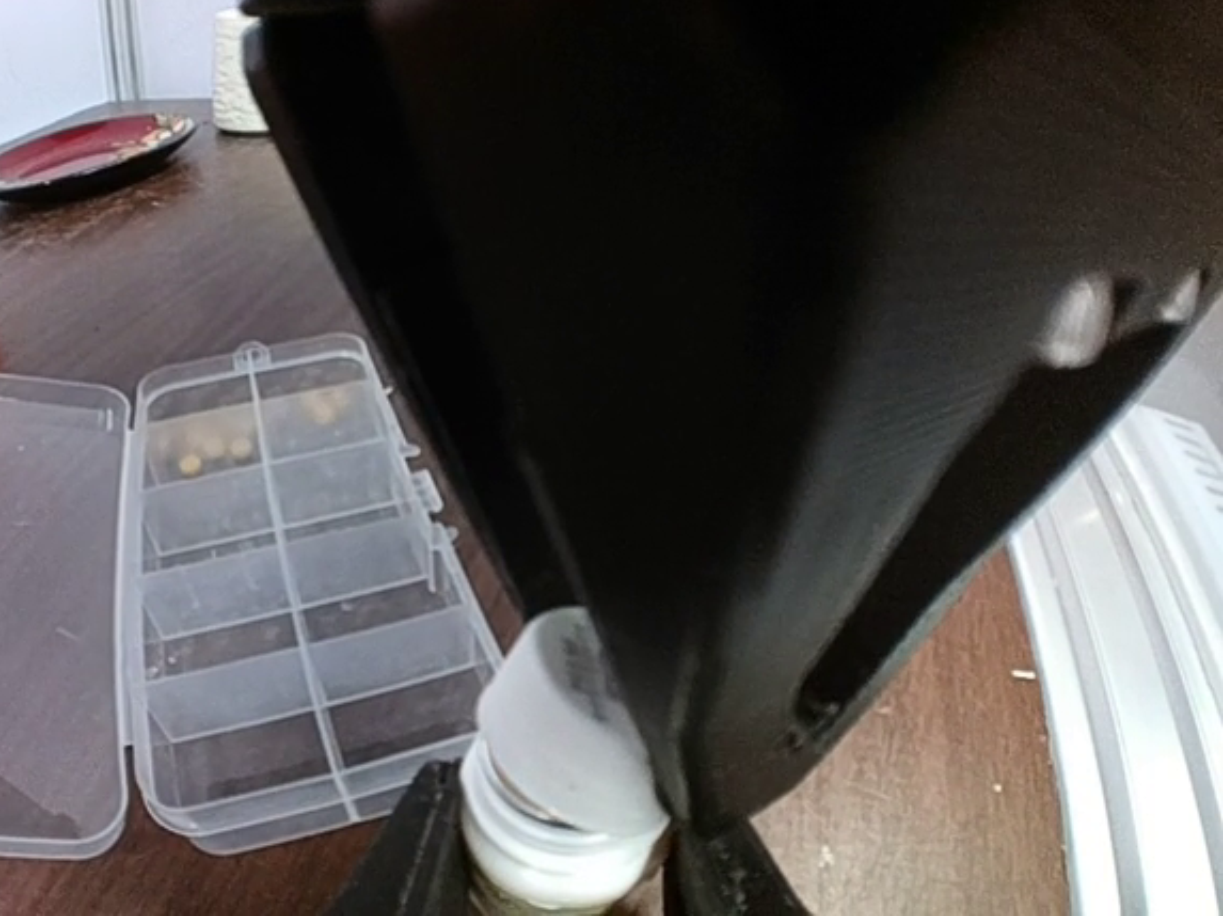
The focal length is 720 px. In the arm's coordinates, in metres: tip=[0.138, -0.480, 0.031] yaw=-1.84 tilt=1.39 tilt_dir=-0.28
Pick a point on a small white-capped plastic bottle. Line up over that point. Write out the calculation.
Small white-capped plastic bottle: at (566, 820)
Spot straight below the gripper: (566, 797)
Gap right in the image ≈ -0.001 m
Gap up in the image ≈ -0.015 m
Image right, in the arm's axes = (cos(yaw), sin(yaw)) = (cos(-1.84), sin(-1.84)) = (-0.266, -0.964)
Image up, in the arm's axes = (-sin(yaw), cos(yaw)) = (0.964, -0.266)
Move = gap right × image right + gap up × image up = -0.001 × (-0.266, -0.964) + (-0.015) × (0.964, -0.266) = (-0.014, 0.005) m
New position = tip + move = (0.138, -0.480) + (-0.014, 0.005) = (0.124, -0.475) m
Length of the move = √((-0.014)² + 0.005²) = 0.015 m
Already lined up (within 0.02 m)? 0.015 < 0.02, so yes
